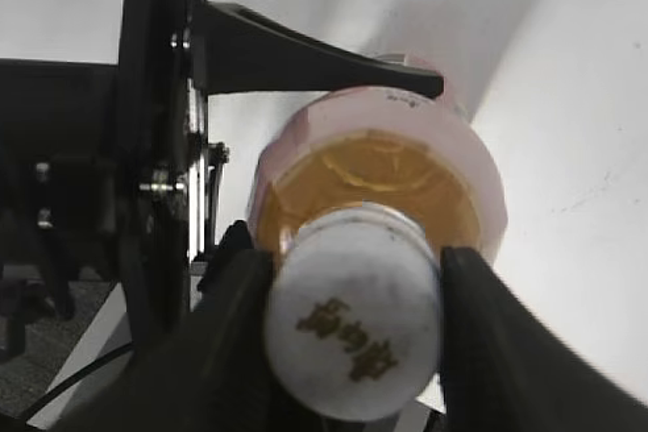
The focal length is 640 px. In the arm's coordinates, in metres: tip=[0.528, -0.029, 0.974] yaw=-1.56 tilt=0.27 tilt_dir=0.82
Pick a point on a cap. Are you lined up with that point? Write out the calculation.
Cap: at (352, 328)
Where the gripper would land: (359, 297)
Gap right in the picture ≈ 0.003 m
Gap up in the picture ≈ 0.004 m
Picture right, in the arm's axes = (cos(yaw), sin(yaw)) = (cos(-1.56), sin(-1.56)) = (0.011, -1.000)
Picture up, in the arm's axes = (-sin(yaw), cos(yaw)) = (1.000, 0.011)
Move = gap right × picture right + gap up × picture up = 0.003 × (0.011, -1.000) + 0.004 × (1.000, 0.011) = (0.004, -0.003) m
New position = tip + move = (0.528, -0.029) + (0.004, -0.003) = (0.532, -0.032) m
Length of the move = √(0.004² + (-0.003)²) = 0.005 m
Lined up (within 0.02 m)? 0.005 < 0.02, so yes
